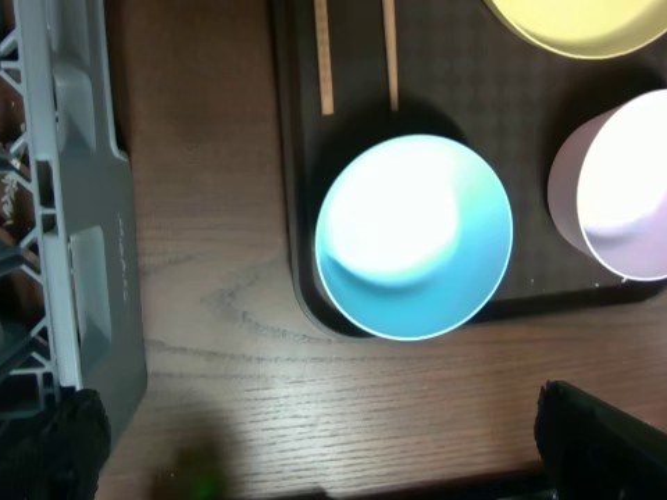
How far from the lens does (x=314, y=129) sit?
11.24 inches

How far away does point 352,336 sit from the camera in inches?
12.35

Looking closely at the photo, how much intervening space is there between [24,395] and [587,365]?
400 millimetres

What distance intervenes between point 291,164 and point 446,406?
211 mm

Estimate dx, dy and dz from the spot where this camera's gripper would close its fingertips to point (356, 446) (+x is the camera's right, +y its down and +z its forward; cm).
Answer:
(2.2, 11.0, 23.6)

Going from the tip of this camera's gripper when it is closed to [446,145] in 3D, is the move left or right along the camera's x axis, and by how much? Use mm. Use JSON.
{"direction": "right", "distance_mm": 68}

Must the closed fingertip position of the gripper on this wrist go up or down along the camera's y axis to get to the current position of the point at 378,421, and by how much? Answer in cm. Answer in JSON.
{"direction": "down", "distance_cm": 9.2}

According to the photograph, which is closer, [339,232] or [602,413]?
[602,413]

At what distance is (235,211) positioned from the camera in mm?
286

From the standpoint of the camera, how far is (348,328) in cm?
31.2

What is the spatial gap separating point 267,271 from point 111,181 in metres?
0.11

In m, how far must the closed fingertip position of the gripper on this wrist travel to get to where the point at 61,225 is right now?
0.14

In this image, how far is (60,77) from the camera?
0.19 metres

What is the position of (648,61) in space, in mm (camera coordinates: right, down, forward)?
(220, -132, 324)

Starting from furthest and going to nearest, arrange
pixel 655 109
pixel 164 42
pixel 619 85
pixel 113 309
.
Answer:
pixel 619 85 > pixel 655 109 > pixel 164 42 > pixel 113 309

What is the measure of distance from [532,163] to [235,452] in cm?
29.0

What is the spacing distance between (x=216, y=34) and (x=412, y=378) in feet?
0.87

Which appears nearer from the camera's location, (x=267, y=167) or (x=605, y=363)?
(x=267, y=167)

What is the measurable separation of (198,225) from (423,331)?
15.4 centimetres

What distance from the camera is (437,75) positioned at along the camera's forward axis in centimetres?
29.5

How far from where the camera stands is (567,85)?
0.32 metres

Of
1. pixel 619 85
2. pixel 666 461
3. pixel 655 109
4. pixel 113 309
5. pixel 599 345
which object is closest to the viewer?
pixel 666 461

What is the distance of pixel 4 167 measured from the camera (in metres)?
0.24

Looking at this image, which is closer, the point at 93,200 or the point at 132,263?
the point at 93,200

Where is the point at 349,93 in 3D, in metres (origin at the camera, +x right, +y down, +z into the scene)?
(0.010, -0.099, 0.286)

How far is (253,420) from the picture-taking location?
31.2cm

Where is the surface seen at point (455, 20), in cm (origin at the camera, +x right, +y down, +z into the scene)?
(7.7, -14.7, 29.1)
